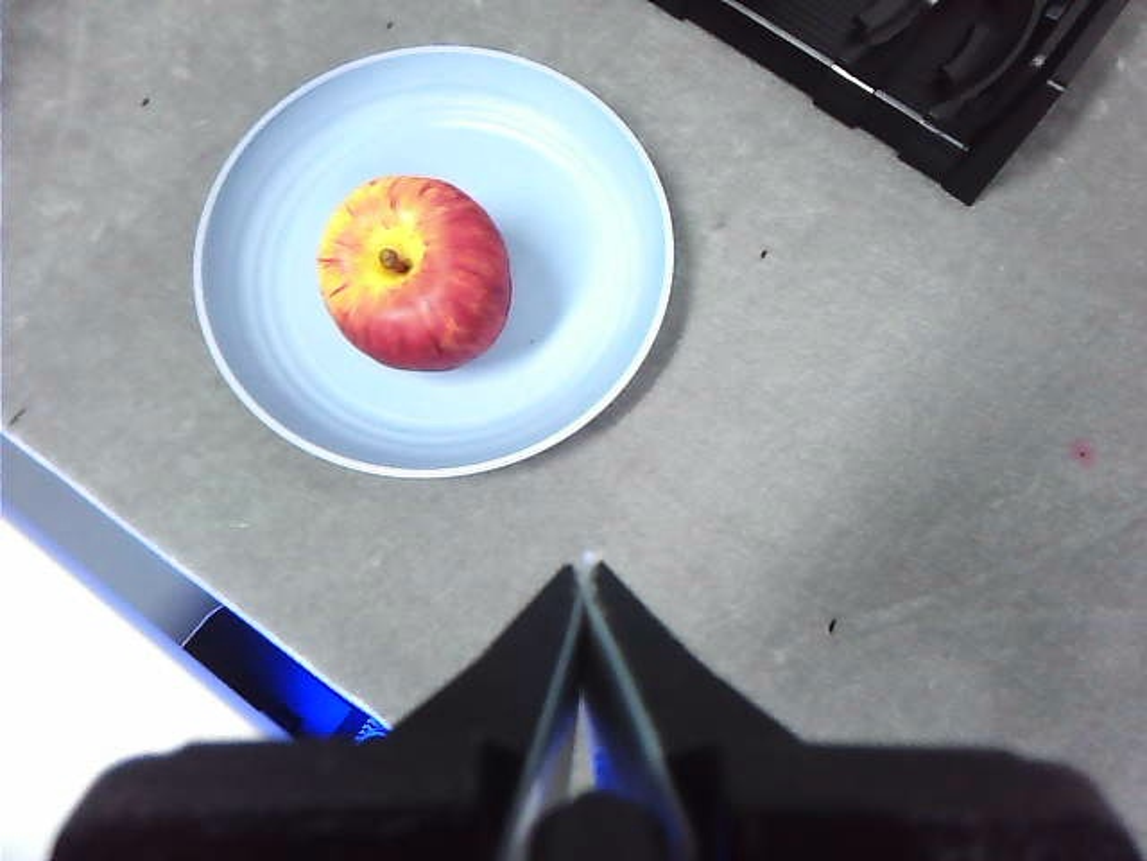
<question>Would a 26 cm slot accommodate the blue plate at (491, 124) widthwise?</question>
<answer>yes</answer>
<question>The apple at (413, 255) — how wide is it in reality?</question>
<answer>6.8 cm</answer>
<question>I need the actual distance from the apple at (413, 255) to the blue plate at (491, 124), not the on-screen one.</question>
<answer>12.6 cm</answer>
